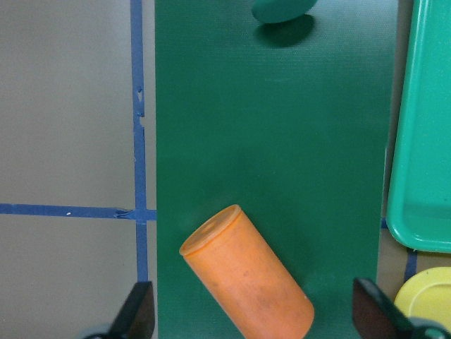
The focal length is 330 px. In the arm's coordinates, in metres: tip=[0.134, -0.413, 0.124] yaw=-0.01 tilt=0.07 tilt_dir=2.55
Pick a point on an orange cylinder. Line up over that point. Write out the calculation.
Orange cylinder: at (227, 253)
Going straight down, the gripper lands at: (250, 271)
Error right in the image ~ -0.012 m
Error up in the image ~ 0.010 m
Image right, in the arm's axes = (cos(yaw), sin(yaw)) = (cos(-0.01), sin(-0.01)) = (1.000, -0.010)
Image up, in the arm's axes = (-sin(yaw), cos(yaw)) = (0.010, 1.000)
Move = error right * image right + error up * image up = -0.012 * (1.000, -0.010) + 0.010 * (0.010, 1.000) = (-0.012, 0.010) m
Goal = tip + move = (0.134, -0.413) + (-0.012, 0.010) = (0.122, -0.403) m
Distance to move = sqrt((-0.012)**2 + 0.010**2) = 0.016 m
Lined up already (within 0.02 m)? 0.016 < 0.02, so yes
